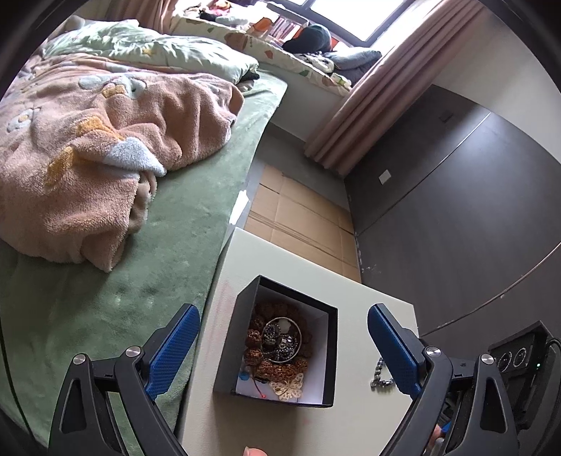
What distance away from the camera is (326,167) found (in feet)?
5.30

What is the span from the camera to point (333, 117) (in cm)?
135.8

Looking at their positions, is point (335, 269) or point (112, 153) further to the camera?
point (335, 269)

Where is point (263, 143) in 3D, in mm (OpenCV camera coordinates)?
(-122, -603, 1474)

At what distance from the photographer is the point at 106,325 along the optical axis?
0.14 meters

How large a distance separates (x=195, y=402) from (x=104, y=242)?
17.4cm

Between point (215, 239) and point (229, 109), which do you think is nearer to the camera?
point (215, 239)

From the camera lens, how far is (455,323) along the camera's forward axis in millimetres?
529

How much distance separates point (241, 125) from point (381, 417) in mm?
670

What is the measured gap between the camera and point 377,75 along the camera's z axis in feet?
3.48

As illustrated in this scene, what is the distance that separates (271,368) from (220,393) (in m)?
0.06

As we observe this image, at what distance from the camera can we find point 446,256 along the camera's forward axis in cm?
69.4

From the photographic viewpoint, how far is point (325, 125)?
1.43m

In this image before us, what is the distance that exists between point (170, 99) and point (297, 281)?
355 millimetres

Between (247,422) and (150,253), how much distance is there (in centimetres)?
20.8

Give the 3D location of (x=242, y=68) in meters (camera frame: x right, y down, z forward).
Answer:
(-0.129, -0.548, 0.594)

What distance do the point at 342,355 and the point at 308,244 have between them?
2.672ft

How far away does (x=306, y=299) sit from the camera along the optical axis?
0.22 m

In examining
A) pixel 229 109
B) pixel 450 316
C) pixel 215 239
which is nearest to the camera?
pixel 215 239

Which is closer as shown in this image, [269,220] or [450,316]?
[450,316]

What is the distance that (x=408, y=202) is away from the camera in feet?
3.34

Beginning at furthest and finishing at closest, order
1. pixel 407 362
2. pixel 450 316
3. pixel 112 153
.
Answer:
1. pixel 450 316
2. pixel 112 153
3. pixel 407 362

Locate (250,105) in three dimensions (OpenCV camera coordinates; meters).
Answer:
(-0.100, -0.409, 0.643)
